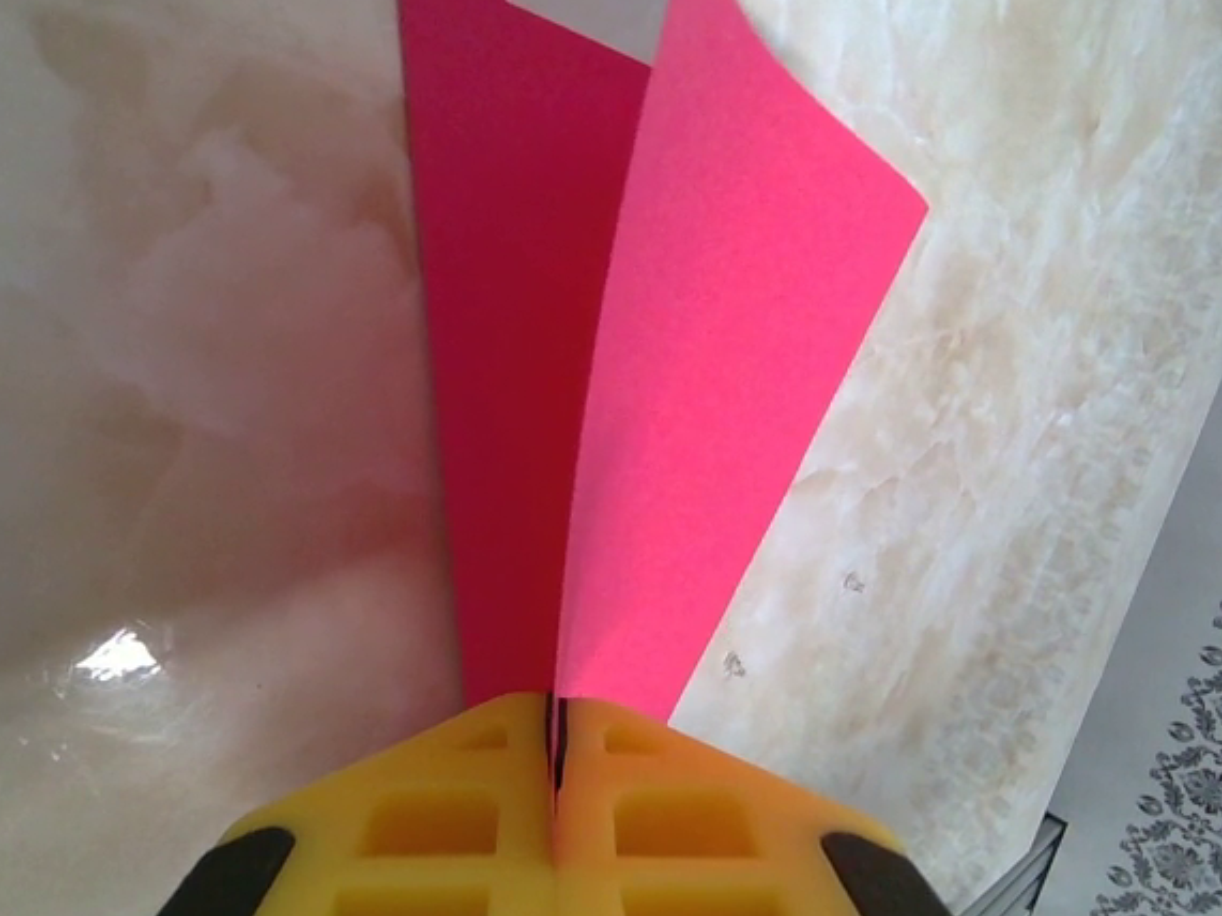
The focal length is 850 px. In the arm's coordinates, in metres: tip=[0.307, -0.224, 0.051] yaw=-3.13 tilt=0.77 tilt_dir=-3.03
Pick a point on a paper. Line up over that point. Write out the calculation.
Paper: at (568, 212)
Where the gripper would land: (372, 604)
Gap right in the picture ≈ 0.029 m
Gap up in the picture ≈ 0.053 m
Picture right, in the arm's axes = (cos(yaw), sin(yaw)) = (cos(-3.13), sin(-3.13)) = (-1.000, -0.012)
Picture up, in the arm's axes = (-sin(yaw), cos(yaw)) = (0.012, -1.000)
Move = gap right × picture right + gap up × picture up = 0.029 × (-1.000, -0.012) + 0.053 × (0.012, -1.000) = (-0.028, -0.053) m
Target = tip + move = (0.307, -0.224) + (-0.028, -0.053) = (0.279, -0.277) m
Length of the move = √((-0.028)² + (-0.053)²) = 0.060 m
Already lined up (within 0.02 m)? 0.060 ≥ 0.02, so no
